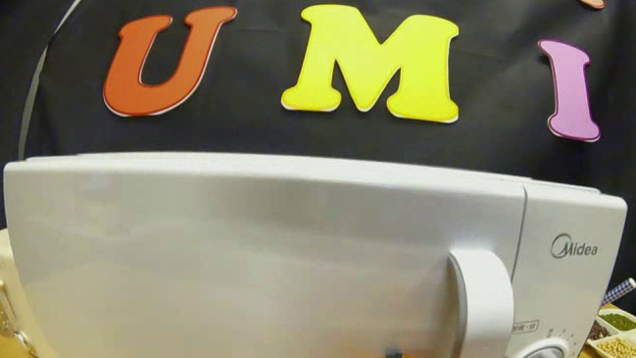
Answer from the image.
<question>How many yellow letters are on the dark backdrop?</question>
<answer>One</answer>
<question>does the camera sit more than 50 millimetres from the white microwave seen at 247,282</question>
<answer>yes</answer>
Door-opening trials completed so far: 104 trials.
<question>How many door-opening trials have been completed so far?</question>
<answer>104 trials</answer>
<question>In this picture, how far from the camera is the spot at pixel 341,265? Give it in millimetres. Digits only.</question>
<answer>110</answer>
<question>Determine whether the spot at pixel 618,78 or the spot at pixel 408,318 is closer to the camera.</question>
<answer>spot at pixel 408,318</answer>
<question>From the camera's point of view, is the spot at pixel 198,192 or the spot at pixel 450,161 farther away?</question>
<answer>spot at pixel 450,161</answer>
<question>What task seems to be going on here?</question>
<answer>Probably opening or closing a microwave</answer>
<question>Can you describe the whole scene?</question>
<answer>A white kitchen appliance with a chunky handle and a control dial stands in front of a dark backdrop. Large colourful letters decorate the backdrop, and small compartments of what look like grains or spices sit at the lower right.</answer>
